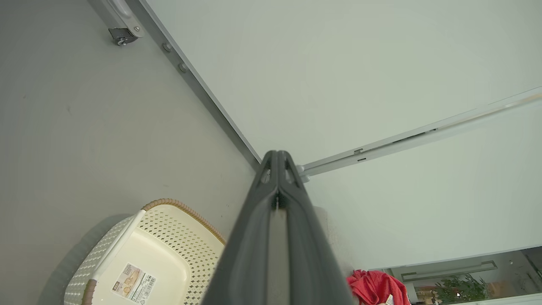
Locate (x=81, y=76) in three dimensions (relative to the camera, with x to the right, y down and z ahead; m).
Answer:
(-0.454, -0.166, 0.478)

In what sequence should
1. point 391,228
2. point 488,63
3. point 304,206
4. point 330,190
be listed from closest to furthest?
point 304,206 < point 488,63 < point 330,190 < point 391,228

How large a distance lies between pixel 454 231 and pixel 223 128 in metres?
1.31

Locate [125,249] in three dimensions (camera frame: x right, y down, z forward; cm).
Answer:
(-31.1, 22.1, 43.2)

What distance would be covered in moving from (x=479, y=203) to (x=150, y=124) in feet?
4.62

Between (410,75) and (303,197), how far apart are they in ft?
2.48

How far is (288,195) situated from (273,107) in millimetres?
725

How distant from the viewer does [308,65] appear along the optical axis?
677 mm

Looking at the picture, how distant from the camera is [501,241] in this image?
1.08 metres

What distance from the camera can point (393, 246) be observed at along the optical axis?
1.21 metres

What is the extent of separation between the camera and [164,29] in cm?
67.1

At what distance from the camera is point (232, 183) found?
2.735 ft

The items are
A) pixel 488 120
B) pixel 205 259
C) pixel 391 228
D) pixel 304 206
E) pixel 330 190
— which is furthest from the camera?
pixel 391 228

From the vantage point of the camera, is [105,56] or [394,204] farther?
[394,204]

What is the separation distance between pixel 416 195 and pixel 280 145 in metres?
0.68

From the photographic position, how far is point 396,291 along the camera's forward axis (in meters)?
0.52

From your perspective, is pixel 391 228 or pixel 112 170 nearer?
pixel 112 170

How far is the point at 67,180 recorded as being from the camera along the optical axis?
398 mm

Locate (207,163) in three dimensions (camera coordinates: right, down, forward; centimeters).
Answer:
(-23.0, 6.2, 74.8)

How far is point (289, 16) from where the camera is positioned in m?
0.60

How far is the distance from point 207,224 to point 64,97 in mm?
421

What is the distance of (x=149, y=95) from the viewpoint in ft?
2.07

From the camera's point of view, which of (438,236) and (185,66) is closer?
(185,66)
